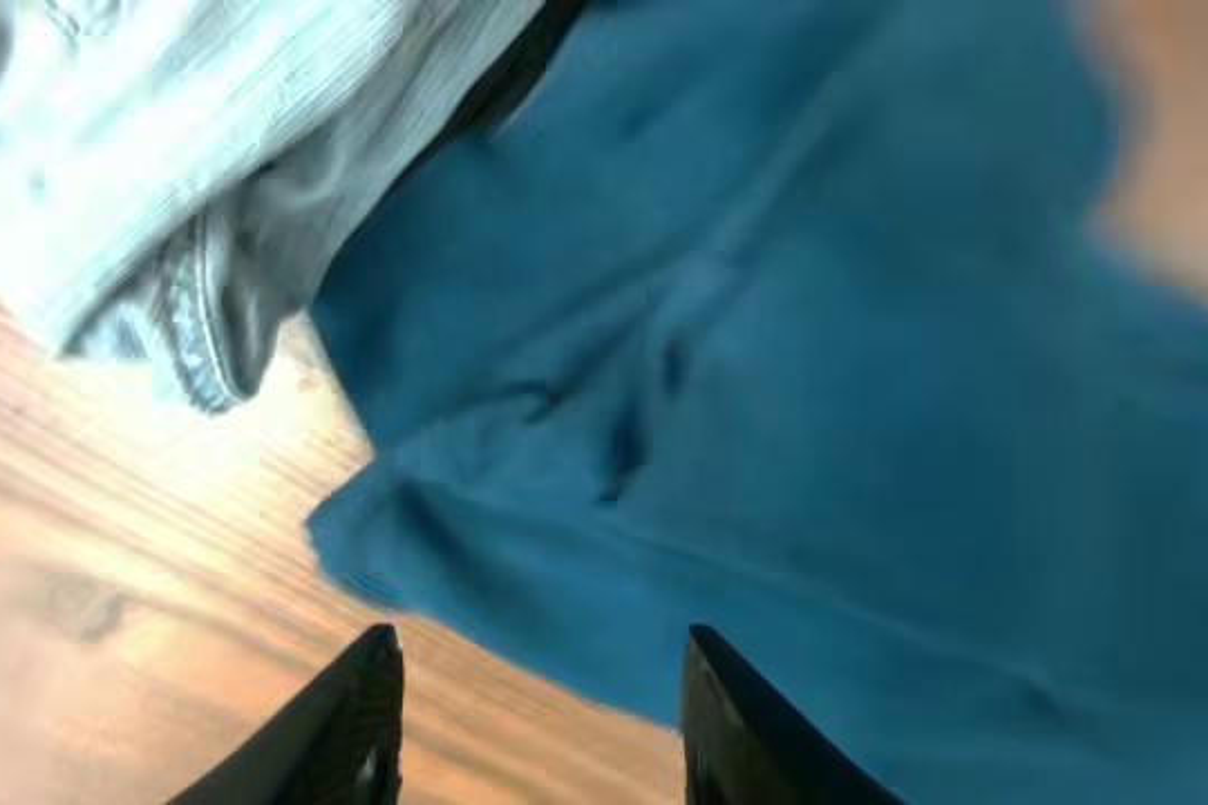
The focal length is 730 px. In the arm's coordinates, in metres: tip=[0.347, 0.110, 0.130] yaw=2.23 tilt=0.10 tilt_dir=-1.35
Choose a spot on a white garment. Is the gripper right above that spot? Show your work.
White garment: pixel (70, 126)
Going straight down, the gripper lands at: (587, 331)
Offset right in the image ≈ -0.093 m
Offset up in the image ≈ 0.062 m
Image right, in the arm's axes = (cos(yaw), sin(yaw)) = (cos(2.23), sin(2.23)) = (-0.612, 0.790)
Image up, in the arm's axes = (-sin(yaw), cos(yaw)) = (-0.790, -0.612)
Move = offset right × image right + offset up × image up = -0.093 × (-0.612, 0.790) + 0.062 × (-0.790, -0.612) = (0.008, -0.111) m
New position = tip + move = (0.347, 0.110) + (0.008, -0.111) = (0.355, -0.001) m
Distance to move = √(0.008² + (-0.111)²) = 0.111 m
Lined up (within 0.02 m)? 0.111 ≥ 0.02, so no
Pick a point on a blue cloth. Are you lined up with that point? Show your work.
Blue cloth: pixel (781, 394)
Going straight down, the gripper lands at: (587, 331)
Offset right in the image ≈ 0.061 m
Offset up in the image ≈ -0.018 m
Image right, in the arm's axes = (cos(yaw), sin(yaw)) = (cos(2.23), sin(2.23)) = (-0.612, 0.790)
Image up, in the arm's axes = (-sin(yaw), cos(yaw)) = (-0.790, -0.612)
Move = offset right × image right + offset up × image up = 0.061 × (-0.612, 0.790) + (-0.018) × (-0.790, -0.612) = (-0.023, 0.059) m
New position = tip + move = (0.347, 0.110) + (-0.023, 0.059) = (0.324, 0.169) m
Distance to move = √((-0.023)² + 0.059²) = 0.063 m
Lined up (within 0.02 m)? 0.063 ≥ 0.02, so no
